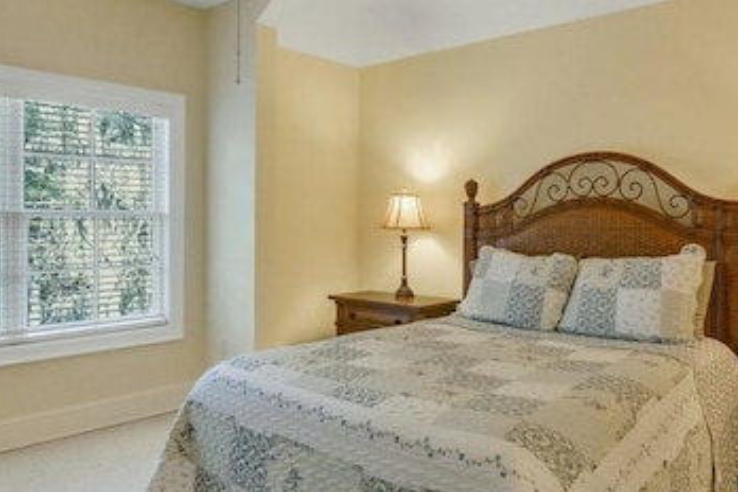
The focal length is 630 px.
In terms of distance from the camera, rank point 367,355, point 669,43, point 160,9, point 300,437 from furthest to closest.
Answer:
point 160,9
point 669,43
point 367,355
point 300,437

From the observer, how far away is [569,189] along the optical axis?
384cm

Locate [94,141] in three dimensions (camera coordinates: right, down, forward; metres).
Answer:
(-1.76, -0.68, 4.02)

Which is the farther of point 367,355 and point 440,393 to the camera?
point 367,355

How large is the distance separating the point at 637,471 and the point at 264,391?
1.25 meters

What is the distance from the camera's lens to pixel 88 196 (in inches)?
158

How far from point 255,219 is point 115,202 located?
0.93 m

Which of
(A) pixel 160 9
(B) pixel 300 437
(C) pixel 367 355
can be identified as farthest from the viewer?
(A) pixel 160 9

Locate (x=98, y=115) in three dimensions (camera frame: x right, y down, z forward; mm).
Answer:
(-1739, -842, 4023)

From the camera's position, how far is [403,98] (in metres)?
4.71

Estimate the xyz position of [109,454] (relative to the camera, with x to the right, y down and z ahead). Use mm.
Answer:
(-1438, 1149, 3559)

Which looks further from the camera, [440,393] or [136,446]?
[136,446]

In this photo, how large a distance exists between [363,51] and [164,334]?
8.30 feet

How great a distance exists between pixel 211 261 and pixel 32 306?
1178 mm

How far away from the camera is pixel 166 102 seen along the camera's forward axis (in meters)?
4.30

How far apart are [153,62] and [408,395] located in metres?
3.18

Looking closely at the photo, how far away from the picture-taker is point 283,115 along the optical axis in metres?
4.48

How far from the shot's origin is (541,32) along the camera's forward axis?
3.96 meters

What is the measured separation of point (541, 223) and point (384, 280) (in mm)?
1464

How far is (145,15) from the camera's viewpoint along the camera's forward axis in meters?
4.17

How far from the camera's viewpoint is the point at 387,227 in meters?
4.44

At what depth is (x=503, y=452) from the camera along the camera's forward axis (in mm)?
1677

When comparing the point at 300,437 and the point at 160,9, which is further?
the point at 160,9
